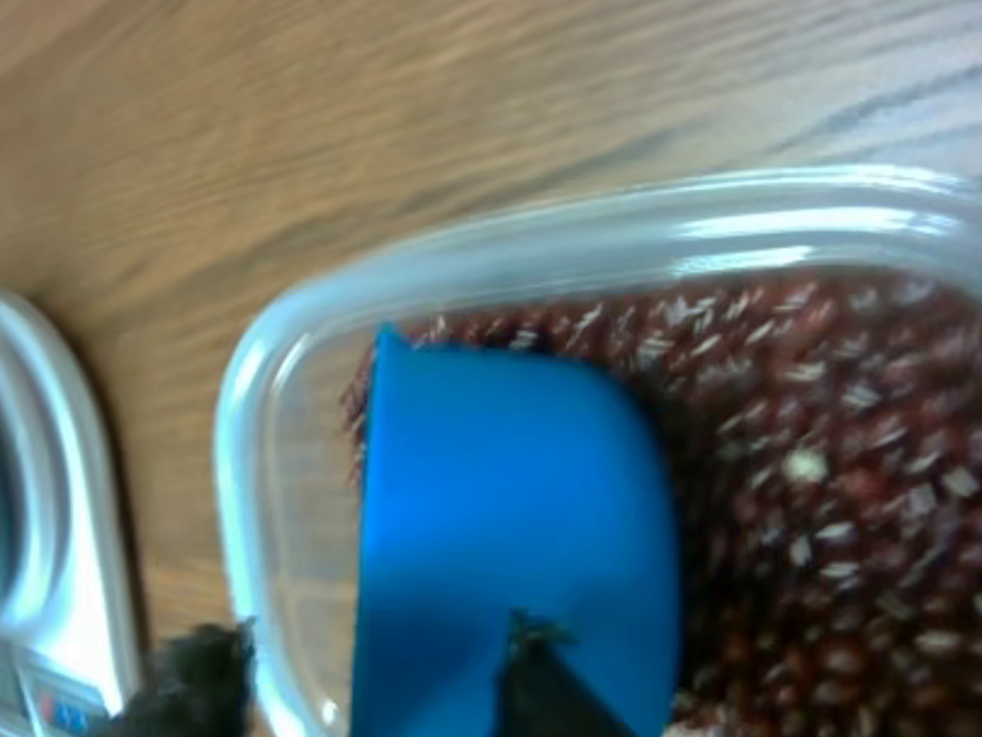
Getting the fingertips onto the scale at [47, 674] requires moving 15.0 cm left, 19.1 cm down and 18.7 cm forward.
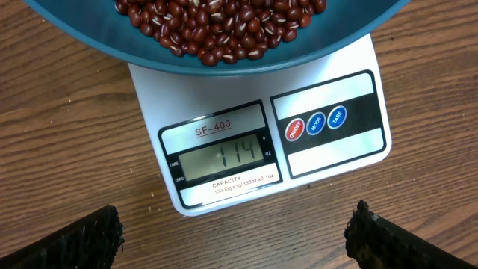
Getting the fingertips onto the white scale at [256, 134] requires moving 1.1 cm right, 0.4 cm up and 6.9 cm forward.
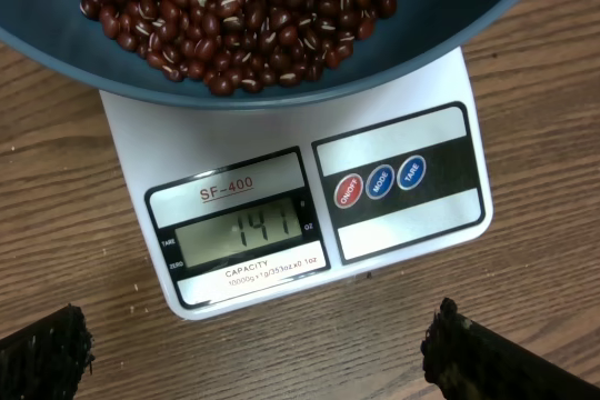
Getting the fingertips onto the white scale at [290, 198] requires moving 1.1 cm right, 0.5 cm up and 6.9 cm forward.
